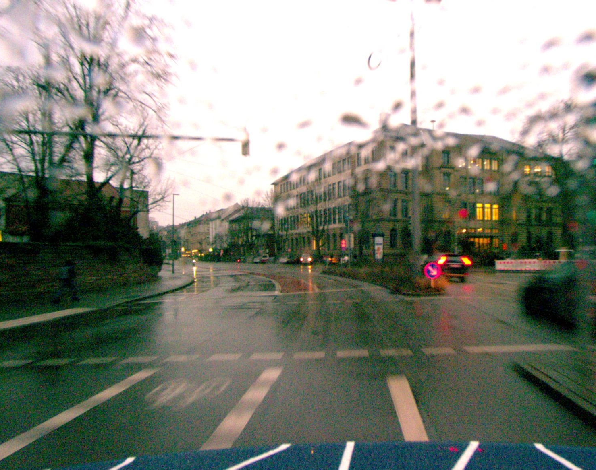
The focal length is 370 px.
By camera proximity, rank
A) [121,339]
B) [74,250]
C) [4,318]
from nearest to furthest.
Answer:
[121,339] → [4,318] → [74,250]

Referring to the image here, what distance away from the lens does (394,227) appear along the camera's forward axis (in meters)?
54.8

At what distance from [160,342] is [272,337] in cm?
233

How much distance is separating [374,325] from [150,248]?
73.1 feet

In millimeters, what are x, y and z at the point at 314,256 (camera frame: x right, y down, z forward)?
(3244, 3634, 62367)

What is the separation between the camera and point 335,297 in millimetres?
14598

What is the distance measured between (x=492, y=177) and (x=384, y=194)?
2192 cm

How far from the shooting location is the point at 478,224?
5866 cm

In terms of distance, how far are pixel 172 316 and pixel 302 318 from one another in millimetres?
4333

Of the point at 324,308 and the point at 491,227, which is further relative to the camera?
the point at 491,227

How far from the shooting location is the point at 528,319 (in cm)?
827

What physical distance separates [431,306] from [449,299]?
1708mm

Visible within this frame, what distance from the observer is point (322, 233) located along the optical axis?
6073 cm

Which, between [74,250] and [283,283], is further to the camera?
[283,283]

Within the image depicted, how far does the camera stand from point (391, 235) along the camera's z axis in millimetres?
63670

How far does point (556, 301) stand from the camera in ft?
12.7

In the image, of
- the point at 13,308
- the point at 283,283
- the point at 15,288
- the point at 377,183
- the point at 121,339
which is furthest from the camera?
the point at 377,183

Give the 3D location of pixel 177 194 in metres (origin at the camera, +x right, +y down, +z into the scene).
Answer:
(-12.61, -4.23, 42.55)

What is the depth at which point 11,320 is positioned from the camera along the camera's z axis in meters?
12.5

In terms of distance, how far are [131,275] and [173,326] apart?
15.7m

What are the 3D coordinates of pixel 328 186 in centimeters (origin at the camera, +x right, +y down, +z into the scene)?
(545, -795, 6098)

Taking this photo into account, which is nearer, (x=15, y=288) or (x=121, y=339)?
(x=121, y=339)

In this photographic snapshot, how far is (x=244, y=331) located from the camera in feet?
28.9
